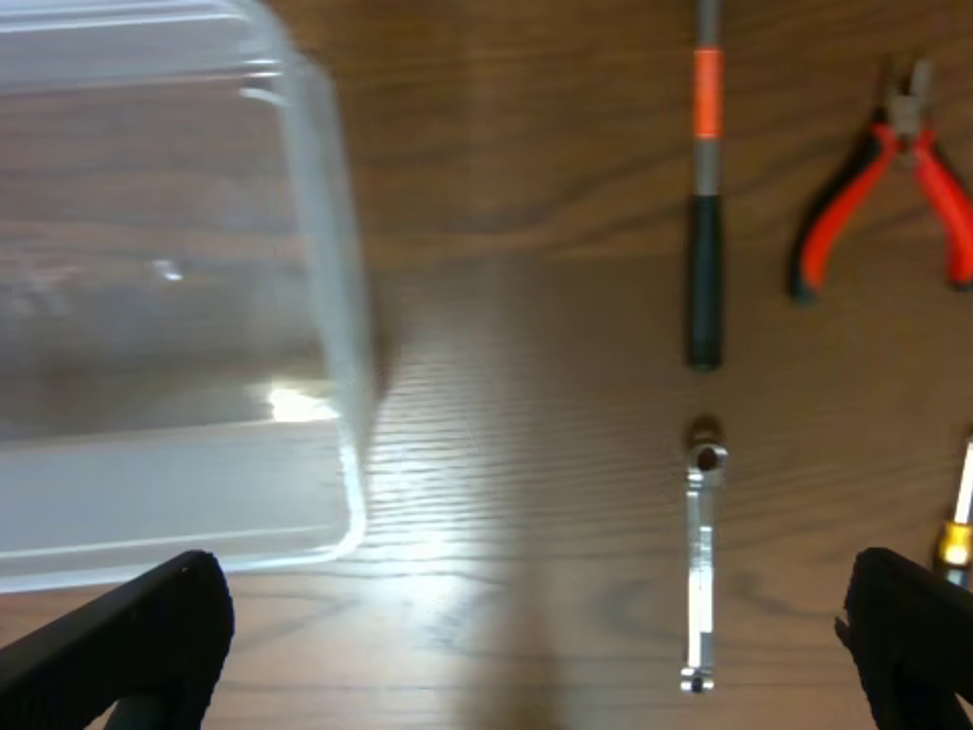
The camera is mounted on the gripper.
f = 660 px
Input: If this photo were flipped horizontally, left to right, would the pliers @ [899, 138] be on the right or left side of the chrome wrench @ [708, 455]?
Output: left
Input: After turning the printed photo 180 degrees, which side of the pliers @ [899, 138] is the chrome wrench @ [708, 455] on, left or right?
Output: right
